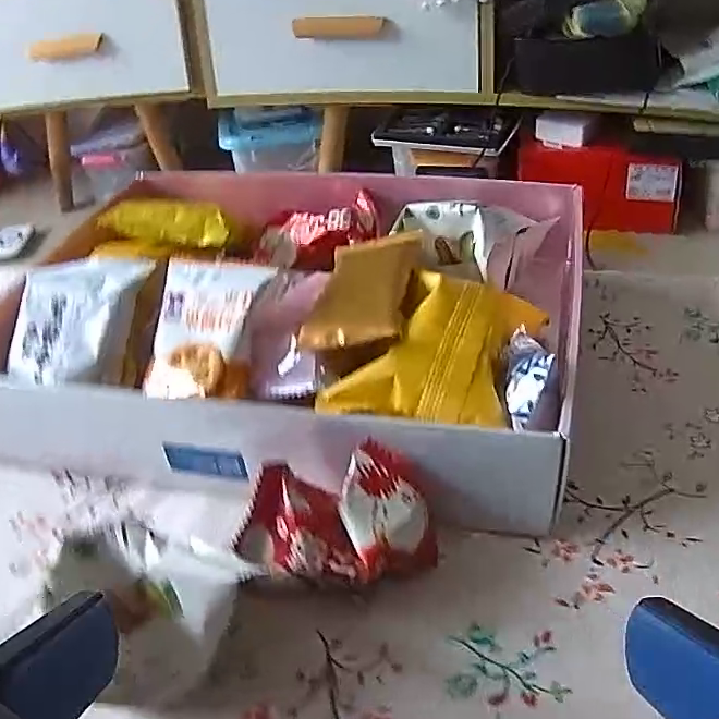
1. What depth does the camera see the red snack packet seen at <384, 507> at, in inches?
10.0 inches
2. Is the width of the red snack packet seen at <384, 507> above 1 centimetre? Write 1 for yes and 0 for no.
1
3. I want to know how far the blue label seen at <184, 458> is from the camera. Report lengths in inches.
11.4 inches
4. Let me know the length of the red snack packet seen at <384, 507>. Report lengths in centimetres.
4.4 centimetres
